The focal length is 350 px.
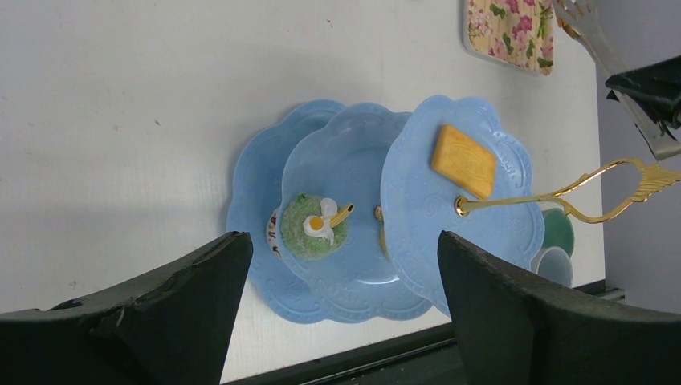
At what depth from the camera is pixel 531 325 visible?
7.5cm

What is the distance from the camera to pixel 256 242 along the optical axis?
1.184 ft

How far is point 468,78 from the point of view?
0.518 meters

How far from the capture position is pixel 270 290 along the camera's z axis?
1.197ft

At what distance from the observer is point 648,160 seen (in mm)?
643

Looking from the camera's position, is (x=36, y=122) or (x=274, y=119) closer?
(x=36, y=122)

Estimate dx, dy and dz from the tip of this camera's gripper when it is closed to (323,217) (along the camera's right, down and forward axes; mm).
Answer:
(-15, -2, 116)

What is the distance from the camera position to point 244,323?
1.197 feet

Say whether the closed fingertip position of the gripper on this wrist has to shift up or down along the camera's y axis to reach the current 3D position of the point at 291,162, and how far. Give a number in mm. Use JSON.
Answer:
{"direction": "up", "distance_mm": 46}

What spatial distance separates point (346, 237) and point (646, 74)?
1.332 ft

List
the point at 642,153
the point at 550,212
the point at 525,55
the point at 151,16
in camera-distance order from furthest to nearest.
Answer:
the point at 642,153, the point at 525,55, the point at 550,212, the point at 151,16

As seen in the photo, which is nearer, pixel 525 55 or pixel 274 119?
pixel 274 119

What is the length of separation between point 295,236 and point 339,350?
0.215 m

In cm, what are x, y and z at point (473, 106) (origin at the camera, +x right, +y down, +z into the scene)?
(8.7, -6.1, 23.5)

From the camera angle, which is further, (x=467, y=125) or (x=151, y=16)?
(x=151, y=16)

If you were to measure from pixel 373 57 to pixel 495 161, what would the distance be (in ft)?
0.843

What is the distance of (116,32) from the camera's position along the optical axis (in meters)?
0.317

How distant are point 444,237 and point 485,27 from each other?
1.668ft

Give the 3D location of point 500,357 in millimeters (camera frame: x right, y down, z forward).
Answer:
(41, 42, 90)

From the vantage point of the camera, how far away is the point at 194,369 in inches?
3.82

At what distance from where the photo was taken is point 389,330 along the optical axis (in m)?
0.449

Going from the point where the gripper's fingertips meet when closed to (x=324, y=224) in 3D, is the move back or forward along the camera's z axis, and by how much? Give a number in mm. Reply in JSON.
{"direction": "forward", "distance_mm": 115}

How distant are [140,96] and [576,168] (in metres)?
0.698

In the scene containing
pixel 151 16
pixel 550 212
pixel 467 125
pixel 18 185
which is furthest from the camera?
pixel 550 212

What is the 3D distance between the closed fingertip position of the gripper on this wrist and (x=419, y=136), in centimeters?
9.9

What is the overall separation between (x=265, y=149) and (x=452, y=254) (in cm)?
27.4

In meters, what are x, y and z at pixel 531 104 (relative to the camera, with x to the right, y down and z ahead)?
(0.314, -0.155, 0.584)
